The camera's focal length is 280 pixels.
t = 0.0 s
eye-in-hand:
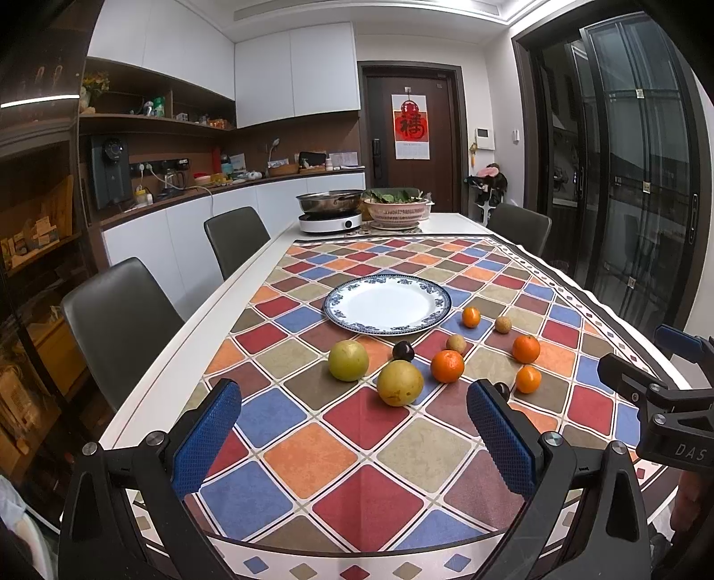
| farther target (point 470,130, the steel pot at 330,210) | Point 470,130. |
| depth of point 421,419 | 25.8 cm. |
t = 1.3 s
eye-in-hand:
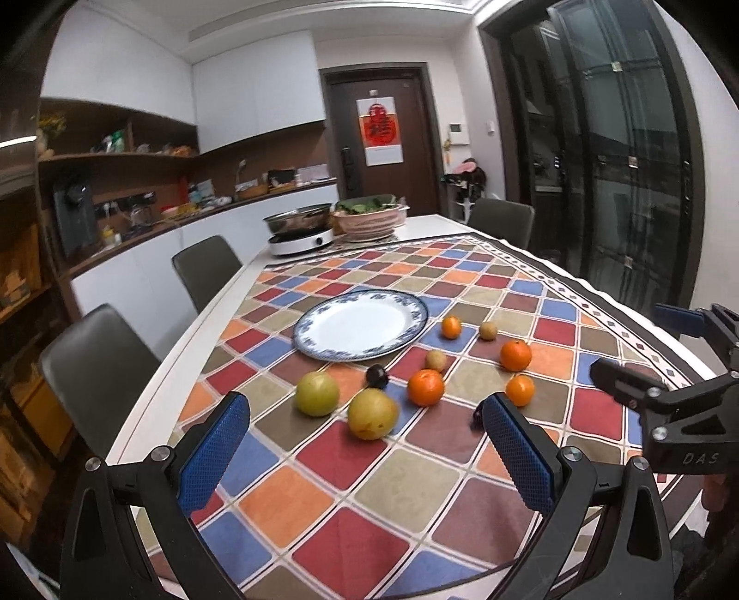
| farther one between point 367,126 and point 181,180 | Point 367,126. |
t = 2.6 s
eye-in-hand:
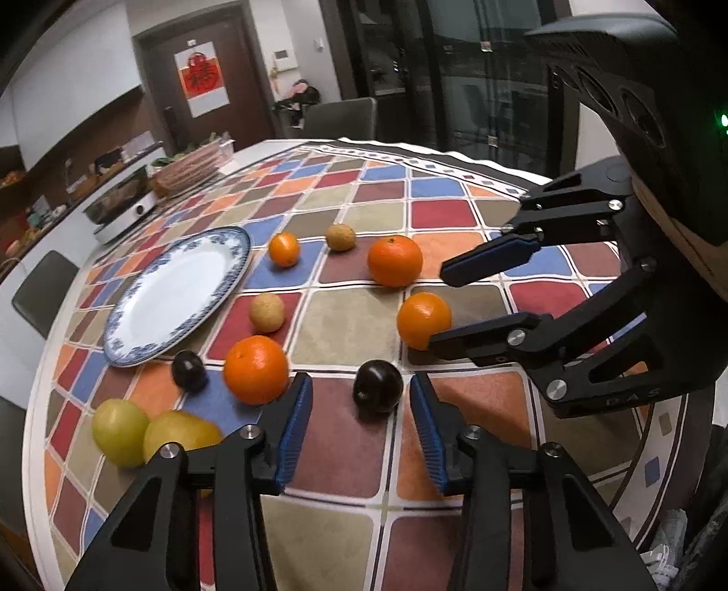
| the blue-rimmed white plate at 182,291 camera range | 25.8 cm. |
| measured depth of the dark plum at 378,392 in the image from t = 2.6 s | 12.8 cm. |
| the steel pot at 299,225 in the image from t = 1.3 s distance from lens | 92.0 cm. |
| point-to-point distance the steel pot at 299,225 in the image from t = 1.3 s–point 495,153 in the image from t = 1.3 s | 175.2 cm. |
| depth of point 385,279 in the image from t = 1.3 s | 62.5 cm. |
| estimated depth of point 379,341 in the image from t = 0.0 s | 38.7 cm. |
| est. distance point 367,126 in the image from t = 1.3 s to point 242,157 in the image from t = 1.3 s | 112.7 cm. |
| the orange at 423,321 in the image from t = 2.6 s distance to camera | 14.5 cm. |
